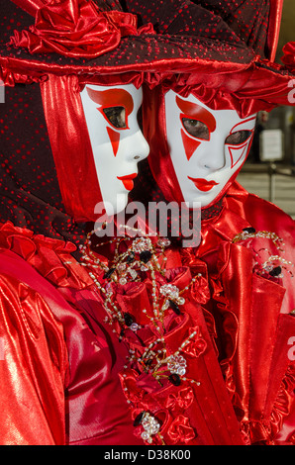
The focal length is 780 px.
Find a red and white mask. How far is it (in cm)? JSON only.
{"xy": [115, 139], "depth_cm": 117.2}
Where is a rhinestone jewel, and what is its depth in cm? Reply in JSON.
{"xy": [149, 427], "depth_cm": 114.1}
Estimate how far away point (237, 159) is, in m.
1.352
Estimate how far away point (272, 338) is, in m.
1.298
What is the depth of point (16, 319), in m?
1.059
